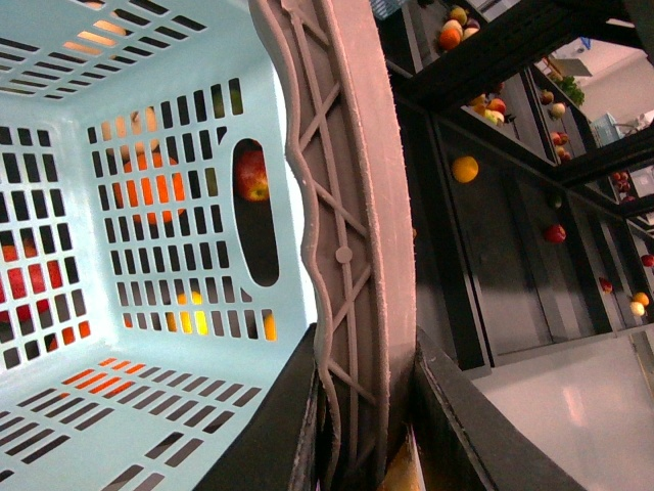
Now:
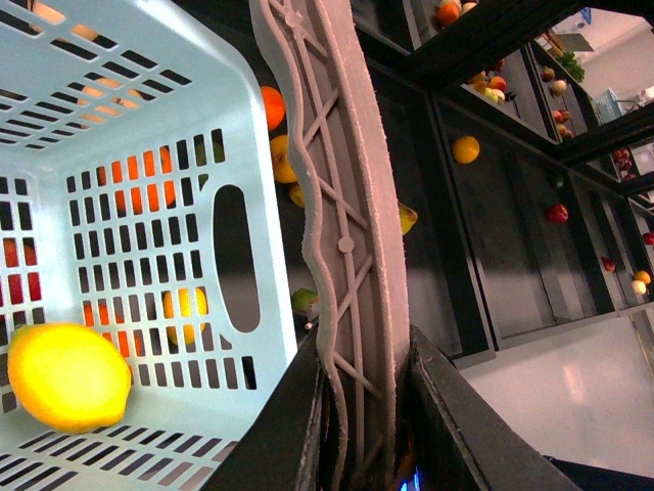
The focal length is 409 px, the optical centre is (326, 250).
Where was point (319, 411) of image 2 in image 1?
on the gripper
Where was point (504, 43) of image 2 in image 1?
[504, 67]
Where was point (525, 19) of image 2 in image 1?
[522, 46]
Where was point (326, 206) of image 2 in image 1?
moved
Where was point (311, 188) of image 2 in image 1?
moved
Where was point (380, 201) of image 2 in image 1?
moved
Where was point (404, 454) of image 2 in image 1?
on the gripper
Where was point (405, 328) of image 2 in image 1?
on the gripper
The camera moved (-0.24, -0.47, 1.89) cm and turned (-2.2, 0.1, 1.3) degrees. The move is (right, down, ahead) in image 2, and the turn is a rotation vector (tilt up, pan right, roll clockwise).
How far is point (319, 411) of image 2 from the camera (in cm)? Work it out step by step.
Match in image 1: it moves with the camera, so can't triangulate
Depth by eye ~ 6.7 cm
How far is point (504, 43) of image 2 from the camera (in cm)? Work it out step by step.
Match in image 1: (504, 67)
Lens distortion: small
With the camera's turn undone = (504, 67) rotated by (2.2, -0.1, -1.3) degrees = (502, 44)
Disparity in x = 502 - 504 = -2 px, too small to triangulate
Depth by eye ~ 101.9 cm
